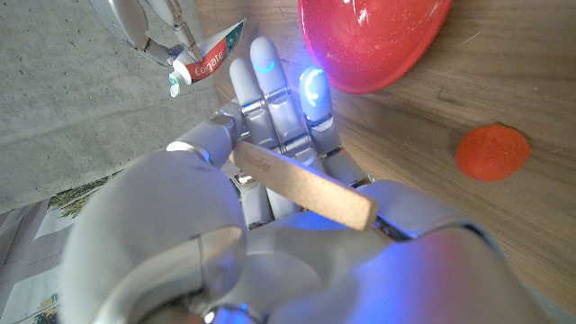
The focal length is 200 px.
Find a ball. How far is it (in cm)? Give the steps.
Position in the image: (492, 150)
Edge pixels: (492, 123), (492, 181)
Size in pixels = 181 − 123 = 58 px
True size ≈ 4.3 cm
Depth = focal length × true size / size in pixels = 200 × 4.3 / 58 = 14.8 cm
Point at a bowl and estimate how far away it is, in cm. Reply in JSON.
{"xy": [378, 36], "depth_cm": 22.4}
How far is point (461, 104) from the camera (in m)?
0.185
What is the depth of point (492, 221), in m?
0.196
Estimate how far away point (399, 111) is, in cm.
23.7
